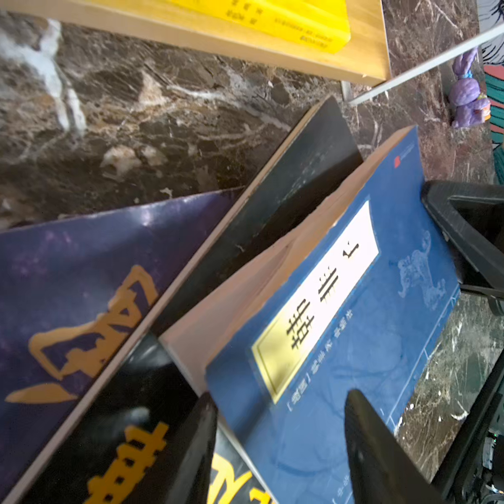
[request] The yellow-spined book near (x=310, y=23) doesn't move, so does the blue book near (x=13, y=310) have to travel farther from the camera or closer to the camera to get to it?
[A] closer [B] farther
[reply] B
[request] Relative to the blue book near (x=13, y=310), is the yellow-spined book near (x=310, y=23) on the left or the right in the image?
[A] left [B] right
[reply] B
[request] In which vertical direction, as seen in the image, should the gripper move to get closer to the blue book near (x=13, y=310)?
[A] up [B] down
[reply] A
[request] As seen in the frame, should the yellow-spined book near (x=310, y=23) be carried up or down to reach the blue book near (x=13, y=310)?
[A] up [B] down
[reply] B
